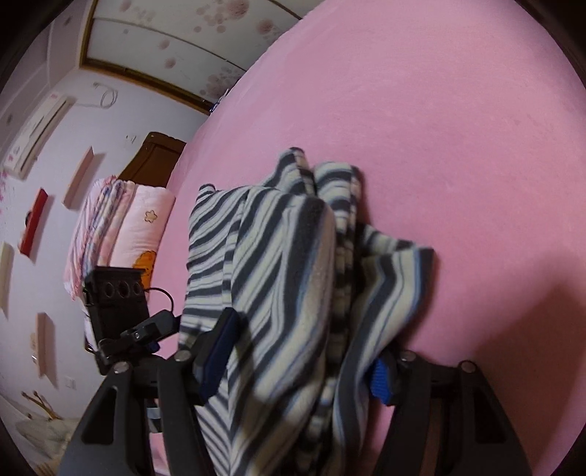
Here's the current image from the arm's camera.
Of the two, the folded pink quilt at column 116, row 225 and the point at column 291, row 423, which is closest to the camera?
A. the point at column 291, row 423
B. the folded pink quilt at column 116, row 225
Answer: A. the point at column 291, row 423
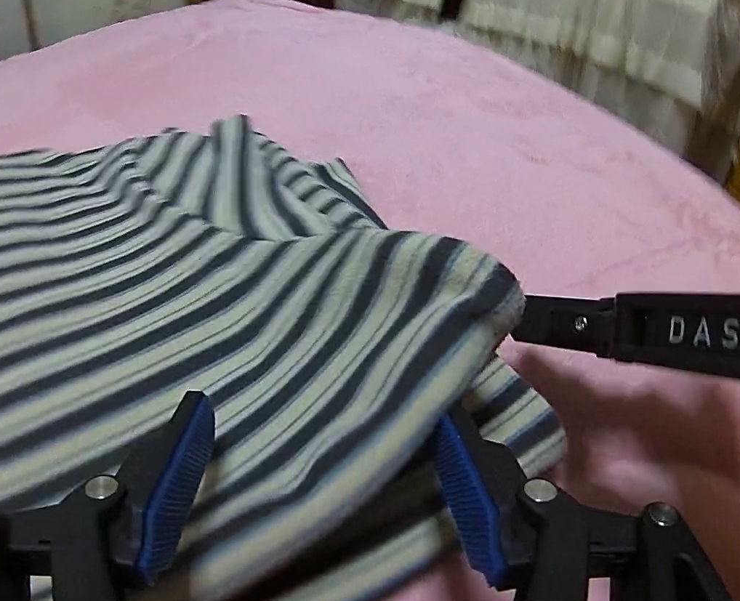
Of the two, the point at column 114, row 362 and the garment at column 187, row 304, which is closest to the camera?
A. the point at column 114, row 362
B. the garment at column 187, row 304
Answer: A. the point at column 114, row 362
